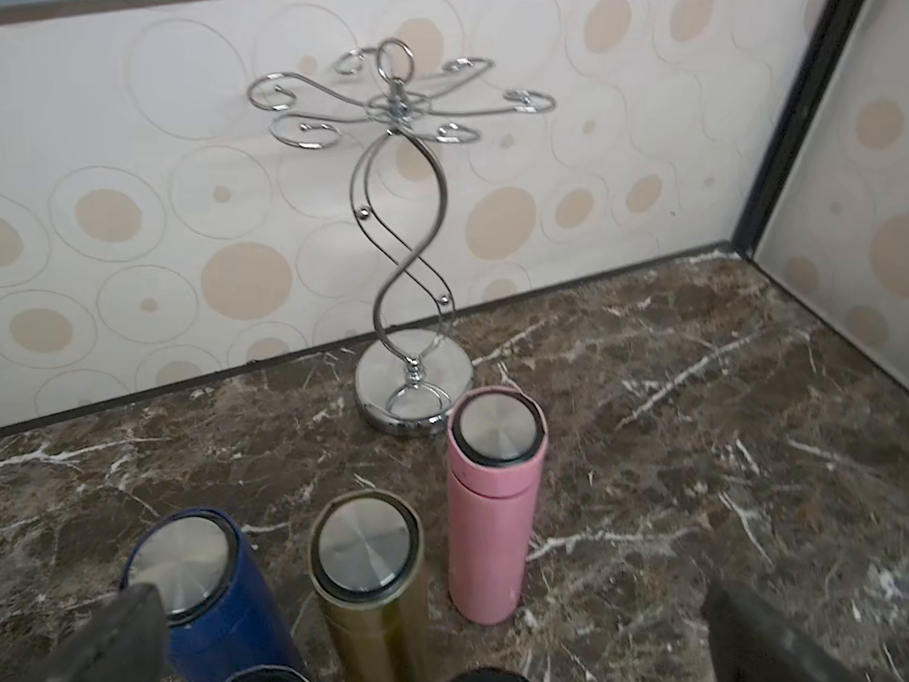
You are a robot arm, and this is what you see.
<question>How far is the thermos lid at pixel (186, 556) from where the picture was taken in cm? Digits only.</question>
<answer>28.4</answer>
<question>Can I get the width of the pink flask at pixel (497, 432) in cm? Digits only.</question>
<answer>5.7</answer>
